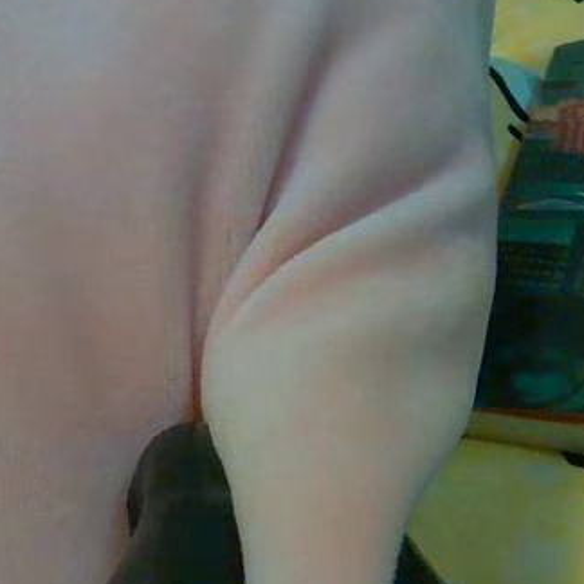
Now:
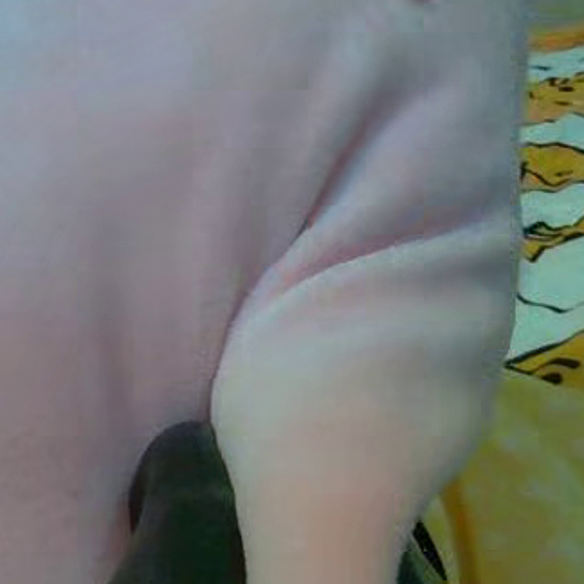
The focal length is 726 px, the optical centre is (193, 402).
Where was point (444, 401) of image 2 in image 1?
moved
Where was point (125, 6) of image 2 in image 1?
out of view
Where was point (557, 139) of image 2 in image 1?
out of view
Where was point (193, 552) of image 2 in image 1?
on the gripper
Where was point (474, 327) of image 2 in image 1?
moved
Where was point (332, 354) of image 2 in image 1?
moved
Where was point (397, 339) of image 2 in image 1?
moved
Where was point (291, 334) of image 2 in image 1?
moved
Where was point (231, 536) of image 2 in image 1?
on the gripper
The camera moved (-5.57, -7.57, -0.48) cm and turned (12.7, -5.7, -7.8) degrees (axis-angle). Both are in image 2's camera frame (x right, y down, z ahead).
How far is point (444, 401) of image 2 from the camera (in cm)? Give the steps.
Match in image 1: it moved, so can't triangulate
Depth ~ 8.3 cm
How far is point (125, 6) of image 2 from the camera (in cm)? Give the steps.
Match in image 1: out of view, so can't triangulate
Depth ~ 9.9 cm
